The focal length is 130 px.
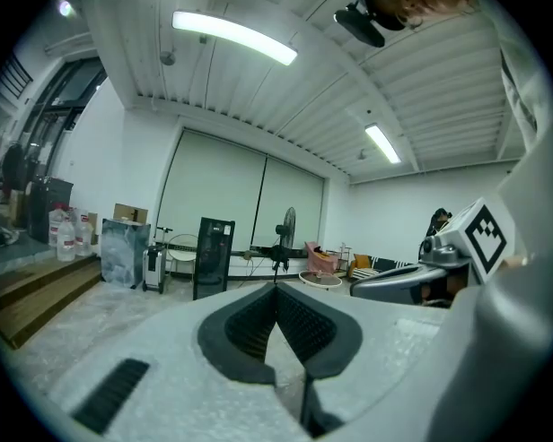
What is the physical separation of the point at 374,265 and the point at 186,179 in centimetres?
463.0

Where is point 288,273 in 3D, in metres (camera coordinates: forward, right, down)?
(2.882, 0.269, 1.176)

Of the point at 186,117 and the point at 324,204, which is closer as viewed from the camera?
the point at 186,117

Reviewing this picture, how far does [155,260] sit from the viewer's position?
126.8 centimetres

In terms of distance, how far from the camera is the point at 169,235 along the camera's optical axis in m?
1.99

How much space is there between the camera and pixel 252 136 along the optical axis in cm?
234.7

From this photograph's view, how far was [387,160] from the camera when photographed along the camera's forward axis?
2.41m

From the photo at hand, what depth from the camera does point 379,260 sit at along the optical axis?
113.68 inches

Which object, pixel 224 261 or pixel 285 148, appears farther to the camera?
pixel 285 148

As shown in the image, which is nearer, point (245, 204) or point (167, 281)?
point (167, 281)

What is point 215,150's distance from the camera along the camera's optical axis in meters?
2.29

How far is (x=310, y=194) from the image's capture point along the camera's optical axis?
11.076 feet

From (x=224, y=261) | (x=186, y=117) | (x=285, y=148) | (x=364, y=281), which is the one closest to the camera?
(x=364, y=281)

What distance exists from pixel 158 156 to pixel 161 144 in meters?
0.21

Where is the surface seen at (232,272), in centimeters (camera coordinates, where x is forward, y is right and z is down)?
(229.1, -79.6, 92.9)

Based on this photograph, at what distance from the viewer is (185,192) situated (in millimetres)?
2089

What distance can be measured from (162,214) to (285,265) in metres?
2.54

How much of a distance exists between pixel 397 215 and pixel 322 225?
189.6cm

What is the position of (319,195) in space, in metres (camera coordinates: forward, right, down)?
(3.529, 1.156, -0.678)

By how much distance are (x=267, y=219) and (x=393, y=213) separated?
3080 millimetres

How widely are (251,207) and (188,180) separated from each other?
129.7 centimetres

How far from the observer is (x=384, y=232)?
2870 millimetres

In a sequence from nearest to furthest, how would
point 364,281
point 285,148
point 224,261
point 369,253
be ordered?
point 364,281, point 224,261, point 285,148, point 369,253
